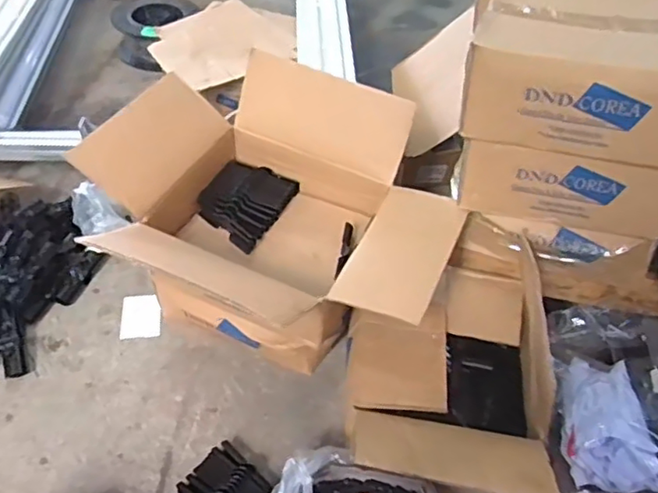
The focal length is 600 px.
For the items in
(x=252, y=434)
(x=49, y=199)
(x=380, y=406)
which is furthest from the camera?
(x=49, y=199)

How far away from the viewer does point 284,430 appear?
0.970 metres

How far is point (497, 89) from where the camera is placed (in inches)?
31.00

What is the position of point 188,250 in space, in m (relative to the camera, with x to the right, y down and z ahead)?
(-0.193, 0.007, 0.843)

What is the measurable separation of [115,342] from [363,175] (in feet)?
1.713

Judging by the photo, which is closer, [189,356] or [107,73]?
[189,356]

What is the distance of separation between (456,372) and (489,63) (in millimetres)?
465

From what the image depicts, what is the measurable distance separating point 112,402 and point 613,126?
0.854 m

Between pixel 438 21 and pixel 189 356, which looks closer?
pixel 189 356

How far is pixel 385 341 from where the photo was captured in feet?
3.100

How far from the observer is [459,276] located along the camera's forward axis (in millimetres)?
1054

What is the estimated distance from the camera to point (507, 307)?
1011mm

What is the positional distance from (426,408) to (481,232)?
31.1cm

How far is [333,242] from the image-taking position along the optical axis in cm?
100.4

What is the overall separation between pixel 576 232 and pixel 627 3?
33.5 cm

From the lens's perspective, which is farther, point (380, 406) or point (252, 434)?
point (252, 434)

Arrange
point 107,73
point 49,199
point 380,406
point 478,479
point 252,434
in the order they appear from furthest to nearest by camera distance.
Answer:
point 107,73 → point 49,199 → point 252,434 → point 380,406 → point 478,479

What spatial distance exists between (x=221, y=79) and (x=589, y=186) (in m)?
0.857

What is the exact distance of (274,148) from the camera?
108.1cm

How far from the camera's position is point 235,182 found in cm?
107.5

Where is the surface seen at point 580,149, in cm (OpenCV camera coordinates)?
(34.1, -13.1, 80.9)

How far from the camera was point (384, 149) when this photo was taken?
100.3cm

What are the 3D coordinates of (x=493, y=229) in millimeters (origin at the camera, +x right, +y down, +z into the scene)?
(267, -26, 964)
